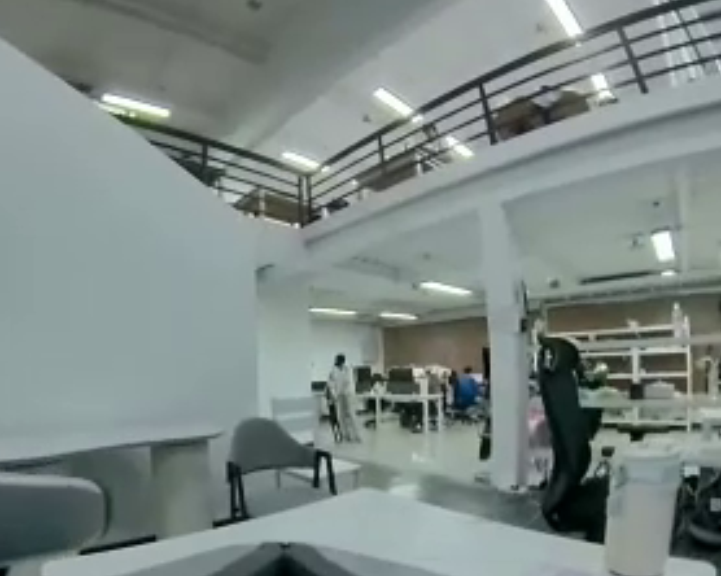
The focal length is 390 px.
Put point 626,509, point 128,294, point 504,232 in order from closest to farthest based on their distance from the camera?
point 626,509
point 128,294
point 504,232

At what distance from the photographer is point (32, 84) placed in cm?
153.7

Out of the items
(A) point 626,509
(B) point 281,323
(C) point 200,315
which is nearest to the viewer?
(A) point 626,509

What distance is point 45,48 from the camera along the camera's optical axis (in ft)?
13.986

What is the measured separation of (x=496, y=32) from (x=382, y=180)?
9.405 ft

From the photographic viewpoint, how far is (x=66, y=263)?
1.530 meters

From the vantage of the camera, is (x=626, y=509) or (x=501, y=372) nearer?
(x=626, y=509)

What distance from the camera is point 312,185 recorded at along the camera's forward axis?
5286 millimetres

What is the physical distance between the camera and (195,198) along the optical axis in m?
2.242

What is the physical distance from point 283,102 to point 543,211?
13.396ft

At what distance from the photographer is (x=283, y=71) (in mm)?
5404

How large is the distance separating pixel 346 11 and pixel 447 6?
1252 millimetres

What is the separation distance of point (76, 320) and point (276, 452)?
116.9 cm

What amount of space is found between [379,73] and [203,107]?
118.86 inches

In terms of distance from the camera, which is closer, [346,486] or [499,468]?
[346,486]

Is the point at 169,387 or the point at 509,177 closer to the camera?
the point at 169,387

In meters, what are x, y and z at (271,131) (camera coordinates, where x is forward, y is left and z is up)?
(6.027, 1.345, 2.528)

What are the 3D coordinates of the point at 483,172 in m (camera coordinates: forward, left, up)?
(3.294, -1.033, 0.966)

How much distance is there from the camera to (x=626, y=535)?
0.404 meters

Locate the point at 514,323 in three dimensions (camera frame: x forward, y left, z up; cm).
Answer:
(297.0, -117.9, -24.4)

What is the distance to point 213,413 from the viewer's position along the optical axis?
79.66 inches

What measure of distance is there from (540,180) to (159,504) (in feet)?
10.902

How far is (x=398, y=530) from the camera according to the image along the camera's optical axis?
609 mm
